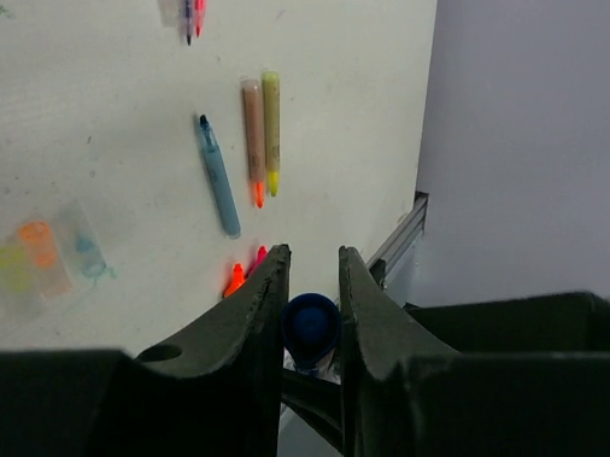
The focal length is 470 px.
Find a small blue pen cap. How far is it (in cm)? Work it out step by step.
Position in the image: (311, 315)
Edge pixels: (311, 293), (311, 369)
Span in the image = 369 − 293 = 76 px
Real span ≈ 1.9 cm
Distance from the camera = focal length × real span ÷ span in the image = 470 × 1.9 ÷ 76 = 11.8 cm
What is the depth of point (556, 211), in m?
0.751
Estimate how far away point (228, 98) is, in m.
0.327
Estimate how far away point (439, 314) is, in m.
0.151
